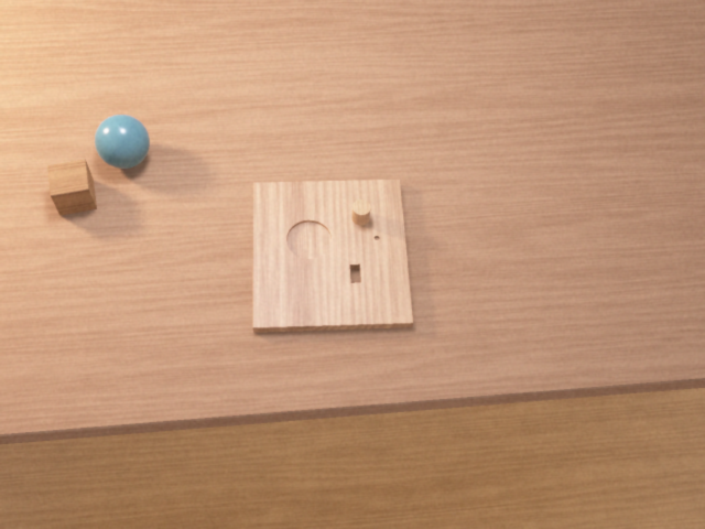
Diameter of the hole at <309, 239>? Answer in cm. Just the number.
5
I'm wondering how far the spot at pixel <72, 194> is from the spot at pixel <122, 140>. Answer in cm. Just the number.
9
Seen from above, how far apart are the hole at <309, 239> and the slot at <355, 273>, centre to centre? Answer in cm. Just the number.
7
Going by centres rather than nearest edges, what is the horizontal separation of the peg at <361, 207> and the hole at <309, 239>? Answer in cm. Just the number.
7
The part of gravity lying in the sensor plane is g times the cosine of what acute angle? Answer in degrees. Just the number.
61
